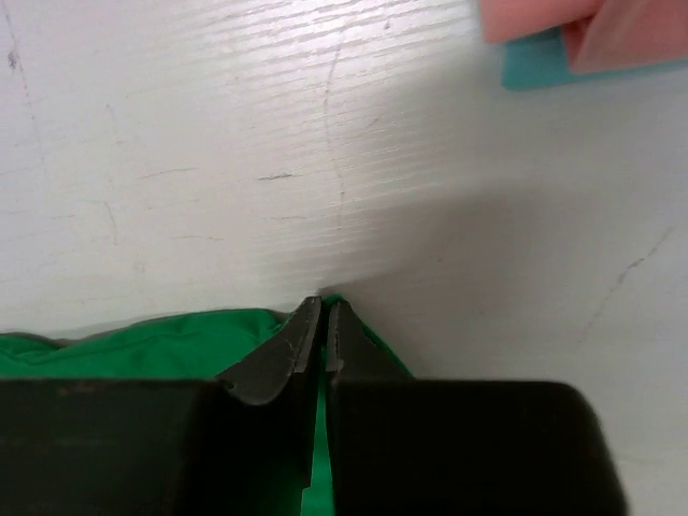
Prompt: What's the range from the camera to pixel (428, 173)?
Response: Looks like 12.5 centimetres.

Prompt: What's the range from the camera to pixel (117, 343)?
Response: Looks like 18.1 centimetres.

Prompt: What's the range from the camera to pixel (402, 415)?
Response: Looks like 3.3 centimetres.

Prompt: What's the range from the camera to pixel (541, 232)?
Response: Looks like 12.5 centimetres.

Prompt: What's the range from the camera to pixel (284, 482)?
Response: Looks like 7.2 centimetres.

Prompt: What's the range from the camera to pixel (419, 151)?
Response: Looks like 12.3 centimetres.

